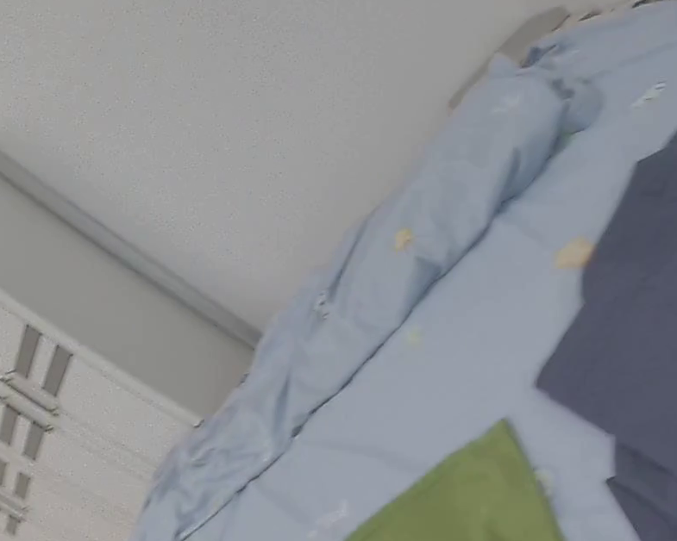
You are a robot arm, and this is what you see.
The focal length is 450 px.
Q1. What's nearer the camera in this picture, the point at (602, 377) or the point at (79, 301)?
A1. It looks like the point at (602, 377) is nearer.

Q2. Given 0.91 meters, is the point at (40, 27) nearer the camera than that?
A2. no

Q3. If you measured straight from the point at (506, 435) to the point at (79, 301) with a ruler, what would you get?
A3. I'd say 1.51 meters.

